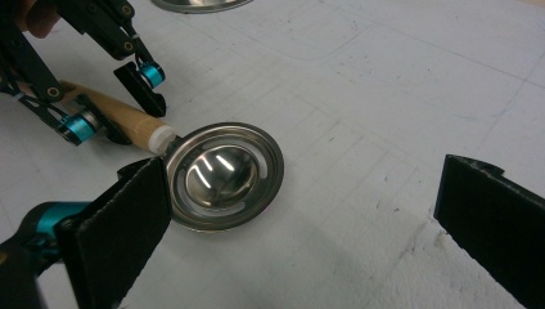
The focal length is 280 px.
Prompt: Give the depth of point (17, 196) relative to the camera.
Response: 0.17 m

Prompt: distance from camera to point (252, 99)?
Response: 0.21 m

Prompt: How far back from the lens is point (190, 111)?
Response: 0.21 m

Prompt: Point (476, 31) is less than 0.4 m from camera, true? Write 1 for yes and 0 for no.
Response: 1

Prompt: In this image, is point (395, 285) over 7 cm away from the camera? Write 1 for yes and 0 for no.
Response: 1

